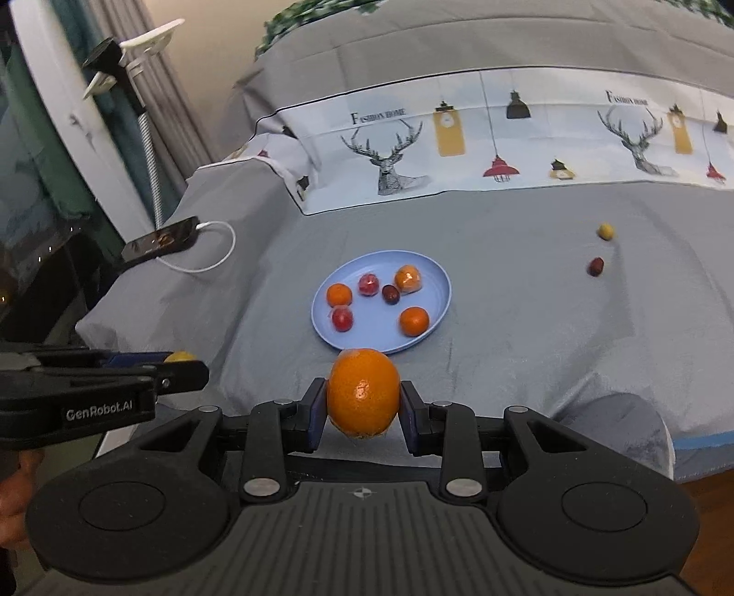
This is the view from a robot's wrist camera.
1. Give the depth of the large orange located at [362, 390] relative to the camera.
0.126m
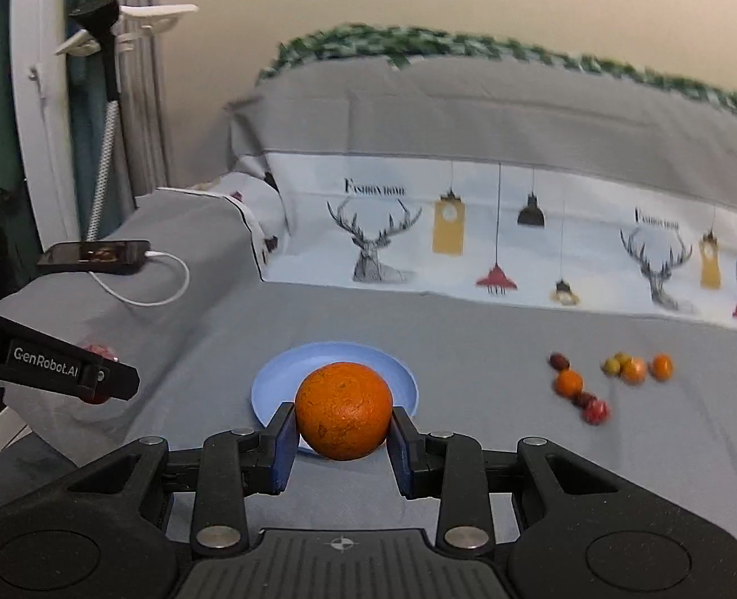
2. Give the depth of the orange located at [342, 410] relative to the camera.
0.126m
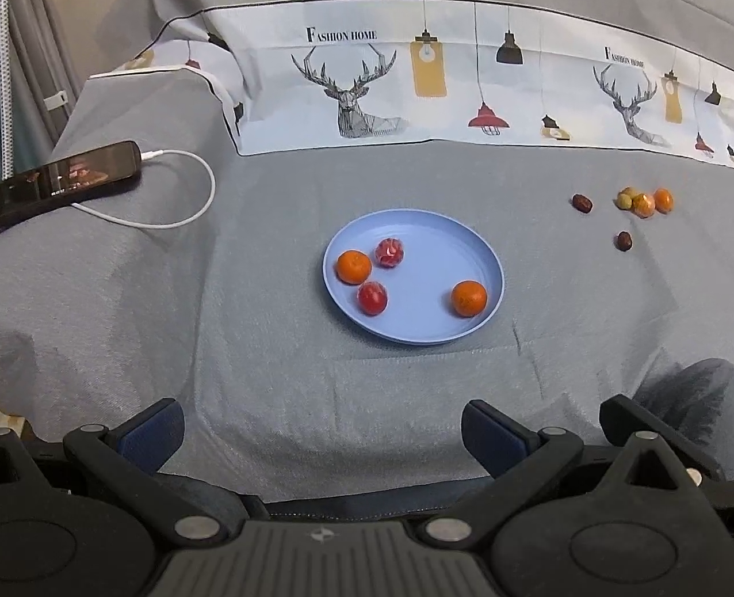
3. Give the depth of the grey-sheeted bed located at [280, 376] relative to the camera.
0.404m
